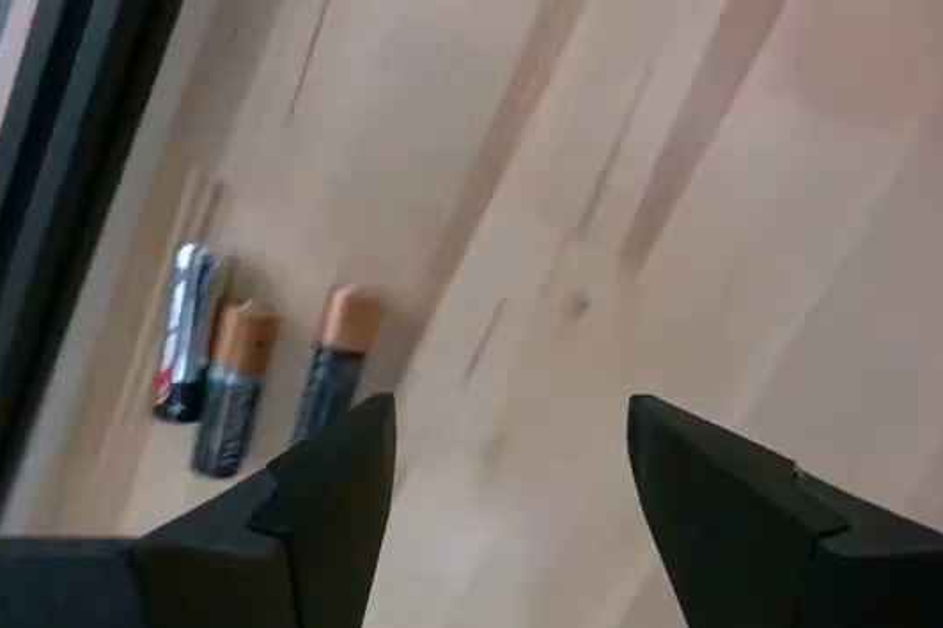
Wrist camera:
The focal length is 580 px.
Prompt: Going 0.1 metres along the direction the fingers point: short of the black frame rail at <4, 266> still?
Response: nope

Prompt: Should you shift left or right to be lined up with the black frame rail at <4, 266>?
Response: Left, as far as I can tell.

